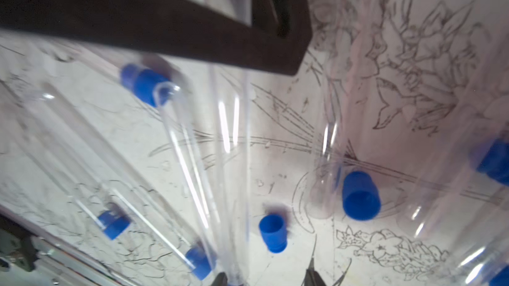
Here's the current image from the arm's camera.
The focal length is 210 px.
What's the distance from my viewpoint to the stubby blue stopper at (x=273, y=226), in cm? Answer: 12.3 centimetres
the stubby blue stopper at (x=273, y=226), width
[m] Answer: 0.014 metres
